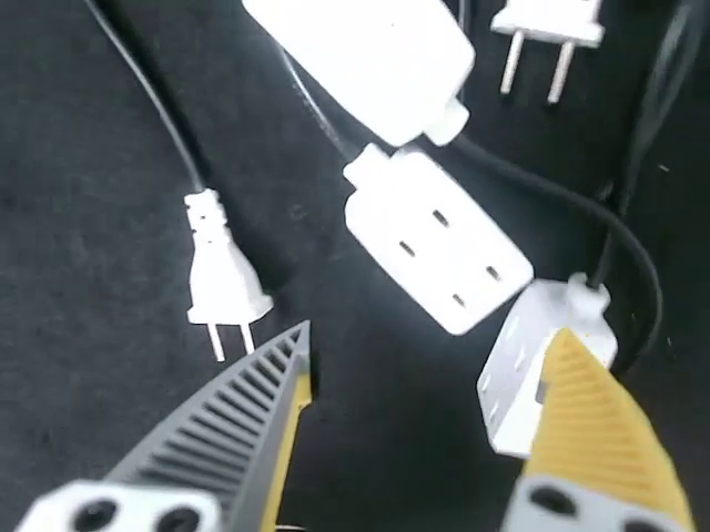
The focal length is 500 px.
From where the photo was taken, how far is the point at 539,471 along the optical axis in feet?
0.268

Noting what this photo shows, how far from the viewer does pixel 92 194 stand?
0.487 feet

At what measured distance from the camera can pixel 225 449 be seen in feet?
0.296

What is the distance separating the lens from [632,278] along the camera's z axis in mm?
159

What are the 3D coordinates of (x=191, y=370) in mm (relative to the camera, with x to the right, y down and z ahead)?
(-52, 38, 174)

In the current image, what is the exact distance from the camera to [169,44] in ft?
0.435

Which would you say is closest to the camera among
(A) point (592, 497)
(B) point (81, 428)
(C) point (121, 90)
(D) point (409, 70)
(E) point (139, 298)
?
(A) point (592, 497)

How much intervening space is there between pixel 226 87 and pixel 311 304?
70 millimetres

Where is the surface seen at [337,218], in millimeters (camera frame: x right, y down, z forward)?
(-2, -13, 151)

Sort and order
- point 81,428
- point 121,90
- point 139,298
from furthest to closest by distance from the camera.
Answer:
point 81,428, point 139,298, point 121,90

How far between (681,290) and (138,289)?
173mm

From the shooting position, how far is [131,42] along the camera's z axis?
132 millimetres

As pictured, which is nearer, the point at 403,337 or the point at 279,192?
the point at 279,192

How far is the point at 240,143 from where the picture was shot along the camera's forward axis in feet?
0.467

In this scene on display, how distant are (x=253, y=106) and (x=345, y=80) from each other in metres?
0.033

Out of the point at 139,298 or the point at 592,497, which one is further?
the point at 139,298

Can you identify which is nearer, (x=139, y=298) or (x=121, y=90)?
(x=121, y=90)

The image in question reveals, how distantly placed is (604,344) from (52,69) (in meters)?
0.165

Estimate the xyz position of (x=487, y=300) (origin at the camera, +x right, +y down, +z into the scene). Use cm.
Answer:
(4.0, 1.1, 14.1)

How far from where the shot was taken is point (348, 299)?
162 mm

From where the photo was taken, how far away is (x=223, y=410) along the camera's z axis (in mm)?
99

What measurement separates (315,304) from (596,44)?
10.7cm

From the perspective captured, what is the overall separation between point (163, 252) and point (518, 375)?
0.111 metres
